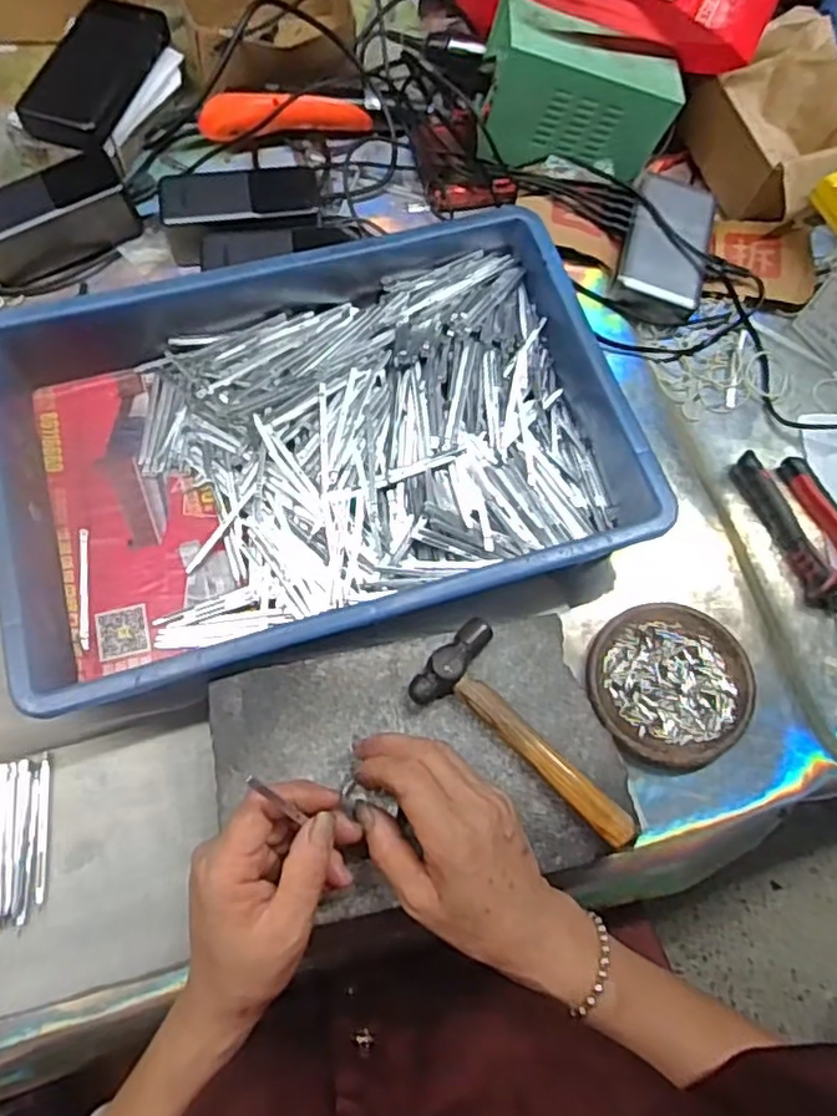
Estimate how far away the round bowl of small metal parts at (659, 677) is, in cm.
52.7
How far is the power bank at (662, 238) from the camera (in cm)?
65.0
